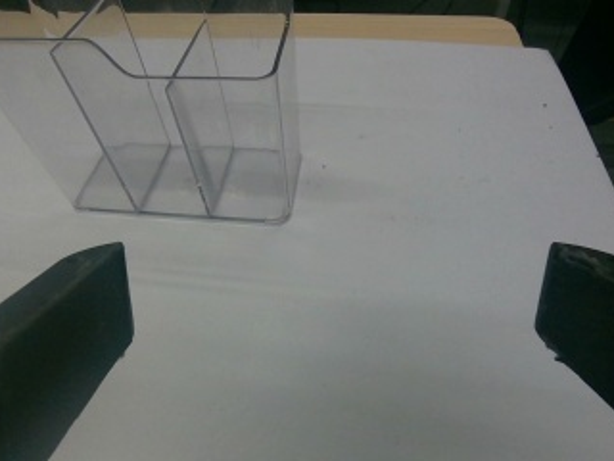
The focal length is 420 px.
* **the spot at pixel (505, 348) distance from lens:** 17.7 centimeters
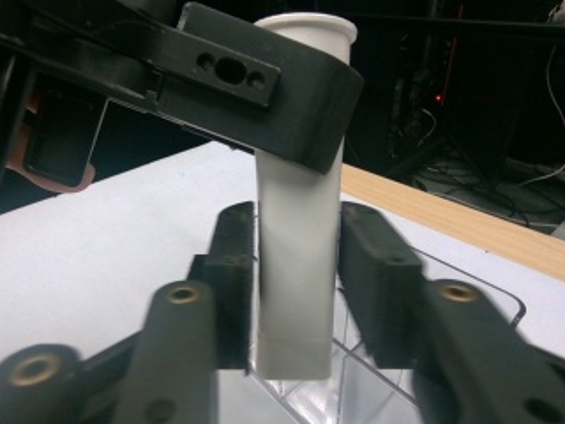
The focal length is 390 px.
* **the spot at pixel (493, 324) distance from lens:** 6.2 centimeters
